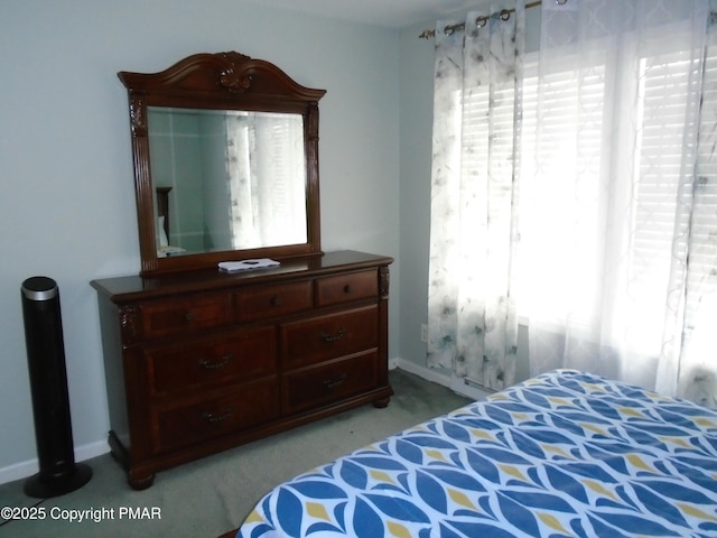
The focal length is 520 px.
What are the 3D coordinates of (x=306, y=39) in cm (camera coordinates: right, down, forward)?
(-32, -142, 324)

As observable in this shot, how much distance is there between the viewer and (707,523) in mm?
1231

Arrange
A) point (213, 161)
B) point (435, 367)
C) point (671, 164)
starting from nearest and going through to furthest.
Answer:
1. point (671, 164)
2. point (213, 161)
3. point (435, 367)

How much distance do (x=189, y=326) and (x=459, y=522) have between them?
1.67 meters

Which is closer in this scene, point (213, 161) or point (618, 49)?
point (618, 49)

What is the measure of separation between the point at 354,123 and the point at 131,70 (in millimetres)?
1443

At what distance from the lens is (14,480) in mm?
2553

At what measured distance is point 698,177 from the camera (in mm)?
2189

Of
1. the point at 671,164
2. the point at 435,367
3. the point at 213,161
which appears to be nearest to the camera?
the point at 671,164

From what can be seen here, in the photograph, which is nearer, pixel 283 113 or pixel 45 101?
pixel 45 101

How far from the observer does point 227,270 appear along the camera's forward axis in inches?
111

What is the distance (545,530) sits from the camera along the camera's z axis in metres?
1.20

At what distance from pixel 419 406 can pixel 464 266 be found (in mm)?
945

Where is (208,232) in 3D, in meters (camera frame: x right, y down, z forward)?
(-0.84, -0.20, 2.93)

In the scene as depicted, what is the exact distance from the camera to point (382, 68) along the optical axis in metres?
3.64

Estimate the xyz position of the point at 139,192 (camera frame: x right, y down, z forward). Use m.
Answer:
(-1.12, -0.39, 2.68)

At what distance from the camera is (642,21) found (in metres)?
2.31

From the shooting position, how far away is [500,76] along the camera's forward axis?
2959mm

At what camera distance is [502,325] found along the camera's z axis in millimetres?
3121

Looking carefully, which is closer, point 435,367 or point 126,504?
point 126,504

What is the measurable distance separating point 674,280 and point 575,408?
3.03ft

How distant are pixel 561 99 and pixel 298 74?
1563 millimetres

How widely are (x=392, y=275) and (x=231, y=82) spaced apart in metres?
1.80
